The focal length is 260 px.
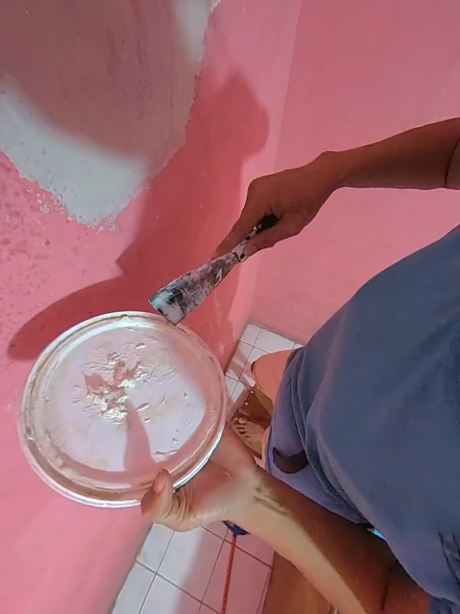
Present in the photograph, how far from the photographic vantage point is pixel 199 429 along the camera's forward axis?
9.76 inches

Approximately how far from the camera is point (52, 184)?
241 mm

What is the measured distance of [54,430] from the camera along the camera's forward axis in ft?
0.678

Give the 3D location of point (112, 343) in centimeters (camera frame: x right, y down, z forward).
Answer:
(-12.3, 3.8, 27.3)

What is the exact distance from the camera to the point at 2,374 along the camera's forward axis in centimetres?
27.4

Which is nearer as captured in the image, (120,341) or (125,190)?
(120,341)

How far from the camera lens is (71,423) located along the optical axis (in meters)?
0.214

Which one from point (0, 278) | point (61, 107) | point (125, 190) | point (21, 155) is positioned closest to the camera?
point (21, 155)

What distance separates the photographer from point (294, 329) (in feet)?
6.358

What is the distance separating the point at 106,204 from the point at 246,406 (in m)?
1.156

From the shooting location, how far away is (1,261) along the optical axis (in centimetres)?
22.7

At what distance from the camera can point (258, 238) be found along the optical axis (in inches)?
11.42

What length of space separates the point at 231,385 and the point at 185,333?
1825mm

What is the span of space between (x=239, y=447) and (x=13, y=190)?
11.95 inches

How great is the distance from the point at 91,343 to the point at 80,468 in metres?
0.112

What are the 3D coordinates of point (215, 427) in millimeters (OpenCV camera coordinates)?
(-15, 117, 252)

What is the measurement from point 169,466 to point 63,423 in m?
0.094

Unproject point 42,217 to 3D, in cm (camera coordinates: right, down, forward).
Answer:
(-17.7, -8.4, 24.5)

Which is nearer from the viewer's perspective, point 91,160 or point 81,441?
point 81,441

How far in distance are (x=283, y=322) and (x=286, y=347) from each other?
0.387 m

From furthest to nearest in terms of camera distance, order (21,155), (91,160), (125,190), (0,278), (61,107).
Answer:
(61,107) → (125,190) → (91,160) → (0,278) → (21,155)

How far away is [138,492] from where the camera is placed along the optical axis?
0.200 m
